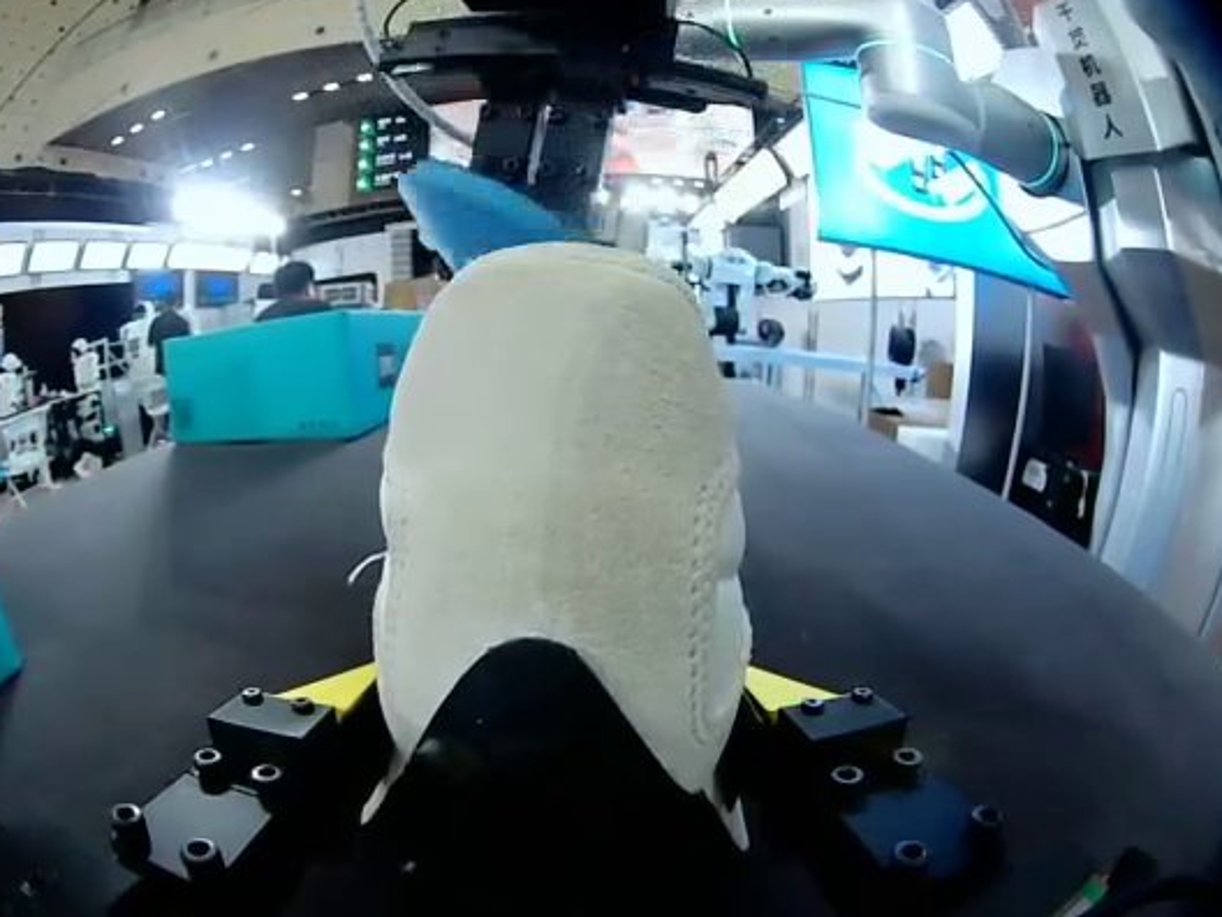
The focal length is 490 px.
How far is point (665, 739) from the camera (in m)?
0.069
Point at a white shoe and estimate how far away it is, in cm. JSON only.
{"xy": [561, 464], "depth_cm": 7.3}
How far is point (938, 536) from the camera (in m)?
0.258
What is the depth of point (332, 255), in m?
5.422
